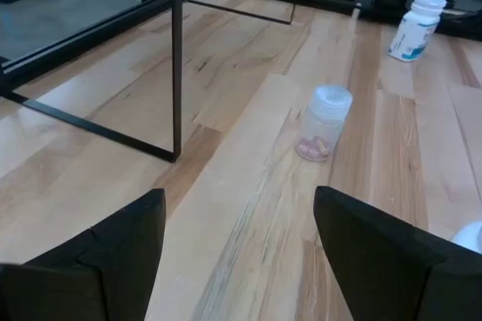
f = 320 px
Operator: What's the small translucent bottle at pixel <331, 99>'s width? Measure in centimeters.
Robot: About 3cm
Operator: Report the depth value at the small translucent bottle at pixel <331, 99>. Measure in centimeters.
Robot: About 26cm
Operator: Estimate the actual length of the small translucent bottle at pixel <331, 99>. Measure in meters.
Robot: About 0.07m
